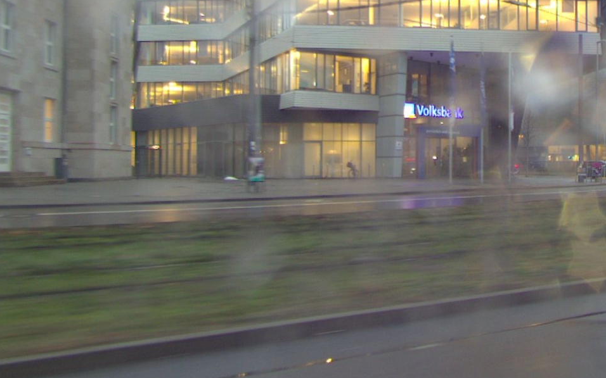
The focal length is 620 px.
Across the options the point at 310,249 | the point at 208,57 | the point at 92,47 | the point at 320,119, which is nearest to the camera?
the point at 310,249

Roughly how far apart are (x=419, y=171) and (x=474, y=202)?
79.9 feet

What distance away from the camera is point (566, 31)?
3981 centimetres

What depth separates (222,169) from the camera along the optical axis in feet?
150

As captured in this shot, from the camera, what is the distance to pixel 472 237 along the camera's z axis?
33.1 feet

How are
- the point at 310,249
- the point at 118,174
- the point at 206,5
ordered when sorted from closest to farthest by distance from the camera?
the point at 310,249 → the point at 118,174 → the point at 206,5

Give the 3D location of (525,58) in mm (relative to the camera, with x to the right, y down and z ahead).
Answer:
(16620, -9370, 44584)

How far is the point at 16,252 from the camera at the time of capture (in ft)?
29.5

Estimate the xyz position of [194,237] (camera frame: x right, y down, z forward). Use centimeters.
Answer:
(-169, 74, 1045)

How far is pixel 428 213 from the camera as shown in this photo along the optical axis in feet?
48.1

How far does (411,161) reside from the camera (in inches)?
1994

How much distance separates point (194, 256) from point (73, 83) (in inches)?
1025

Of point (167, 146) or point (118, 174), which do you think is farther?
point (167, 146)

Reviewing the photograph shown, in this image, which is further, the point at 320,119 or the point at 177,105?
the point at 177,105

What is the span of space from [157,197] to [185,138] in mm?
31776

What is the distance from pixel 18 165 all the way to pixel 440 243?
74.3 feet

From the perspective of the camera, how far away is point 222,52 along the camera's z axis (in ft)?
192

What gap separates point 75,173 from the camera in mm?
32722

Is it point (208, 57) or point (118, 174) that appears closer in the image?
point (118, 174)

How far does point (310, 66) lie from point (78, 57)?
15.7 meters

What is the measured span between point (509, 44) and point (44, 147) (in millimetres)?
28019

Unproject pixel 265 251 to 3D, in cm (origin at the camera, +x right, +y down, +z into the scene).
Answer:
(-49, 84, 902)

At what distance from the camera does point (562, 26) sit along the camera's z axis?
132ft
